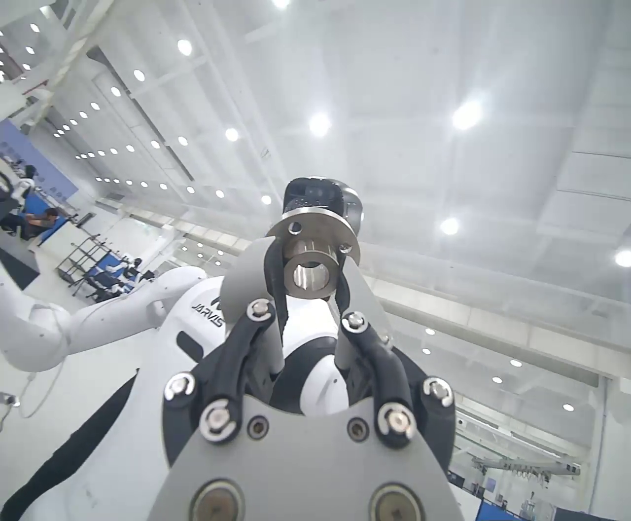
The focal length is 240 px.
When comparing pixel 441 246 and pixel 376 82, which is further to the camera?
pixel 441 246

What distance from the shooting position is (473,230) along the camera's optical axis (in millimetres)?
3833

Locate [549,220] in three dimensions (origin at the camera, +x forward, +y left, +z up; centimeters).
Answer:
(311.9, -344.8, 61.1)

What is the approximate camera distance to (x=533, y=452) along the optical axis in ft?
14.16

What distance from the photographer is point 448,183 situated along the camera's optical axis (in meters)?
3.52

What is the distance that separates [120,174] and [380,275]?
829.5 centimetres

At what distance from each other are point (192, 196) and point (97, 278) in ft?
11.50

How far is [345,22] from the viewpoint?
8.749ft

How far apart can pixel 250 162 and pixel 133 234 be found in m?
4.44

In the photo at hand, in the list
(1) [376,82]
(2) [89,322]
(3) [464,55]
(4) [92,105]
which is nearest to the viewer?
(2) [89,322]

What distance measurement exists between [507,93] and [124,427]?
3906 mm

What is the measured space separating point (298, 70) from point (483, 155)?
9.314 feet

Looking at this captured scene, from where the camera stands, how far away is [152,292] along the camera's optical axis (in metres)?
0.50

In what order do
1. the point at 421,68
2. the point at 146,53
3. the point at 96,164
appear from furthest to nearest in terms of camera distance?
the point at 96,164, the point at 146,53, the point at 421,68

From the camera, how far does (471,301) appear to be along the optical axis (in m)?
4.85

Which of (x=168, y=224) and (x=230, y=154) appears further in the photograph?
(x=168, y=224)

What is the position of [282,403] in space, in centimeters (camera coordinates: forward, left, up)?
(32.1, 3.3, -19.4)

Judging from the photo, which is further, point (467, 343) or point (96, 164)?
point (96, 164)

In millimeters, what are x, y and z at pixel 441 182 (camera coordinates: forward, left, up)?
(3543, -2061, 1240)

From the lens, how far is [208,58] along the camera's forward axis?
12.146ft

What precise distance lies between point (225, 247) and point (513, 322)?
23.579 feet

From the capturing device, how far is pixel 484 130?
110.32 inches

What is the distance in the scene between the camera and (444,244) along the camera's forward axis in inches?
169.49
